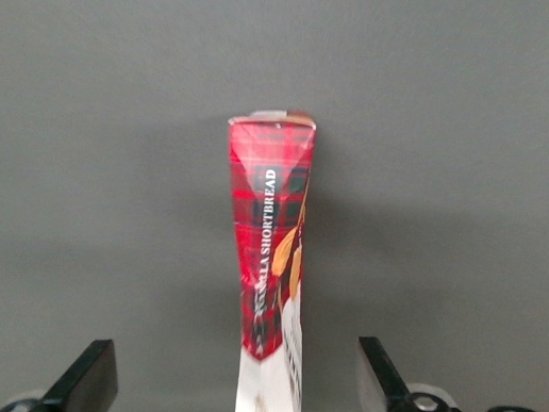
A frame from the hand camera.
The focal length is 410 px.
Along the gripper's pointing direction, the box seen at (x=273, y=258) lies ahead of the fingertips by 44 mm.
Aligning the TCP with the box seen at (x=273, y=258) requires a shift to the right.
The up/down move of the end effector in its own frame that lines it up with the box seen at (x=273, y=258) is 22 mm up.
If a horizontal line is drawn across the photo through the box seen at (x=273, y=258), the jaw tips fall below it.
